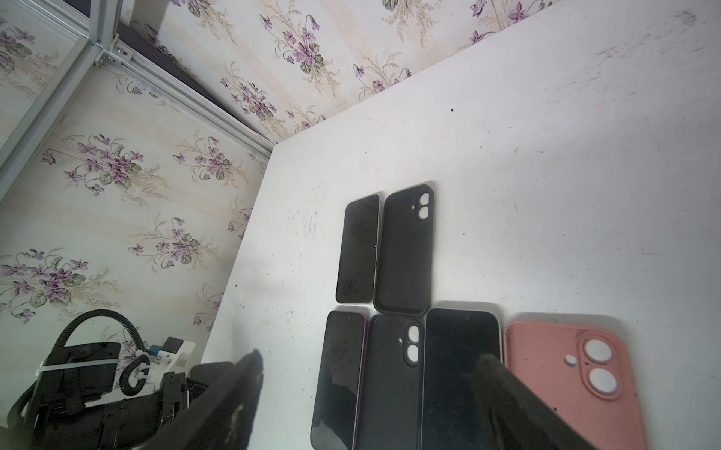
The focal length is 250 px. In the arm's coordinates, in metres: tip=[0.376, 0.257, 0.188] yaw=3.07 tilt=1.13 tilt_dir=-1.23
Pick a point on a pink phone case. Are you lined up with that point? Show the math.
Pink phone case: at (602, 413)
Spot straight below the gripper: (498, 369)
Offset right in the image ~ 0.060 m
Offset up in the image ~ -0.026 m
Image right, in the arm's axes = (cos(yaw), sin(yaw)) = (cos(3.07), sin(3.07)) = (-0.997, 0.072)
Image up, in the arm's axes = (-sin(yaw), cos(yaw)) = (-0.072, -0.997)
Move = offset right * image right + offset up * image up = 0.060 * (-0.997, 0.072) + (-0.026) * (-0.072, -0.997) = (-0.058, 0.030) m
New position = tip + move = (0.376, 0.257) + (-0.058, 0.030) = (0.318, 0.287) m
Distance to move = sqrt((-0.058)**2 + 0.030**2) = 0.065 m
Lined up (within 0.02 m)? 0.065 >= 0.02, so no
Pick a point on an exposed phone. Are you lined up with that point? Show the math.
Exposed phone: at (354, 289)
Spot straight below the gripper: (498, 369)
Offset right in the image ~ -0.160 m
Offset up in the image ~ 0.092 m
Image right, in the arm's axes = (cos(yaw), sin(yaw)) = (cos(3.07), sin(3.07)) = (-0.997, 0.072)
Image up, in the arm's axes = (-sin(yaw), cos(yaw)) = (-0.072, -0.997)
Move = offset right * image right + offset up * image up = -0.160 * (-0.997, 0.072) + 0.092 * (-0.072, -0.997) = (0.153, -0.103) m
New position = tip + move = (0.376, 0.257) + (0.153, -0.103) = (0.529, 0.154) m
Distance to move = sqrt(0.153**2 + (-0.103)**2) = 0.184 m
Lined up (within 0.02 m)? 0.184 >= 0.02, so no
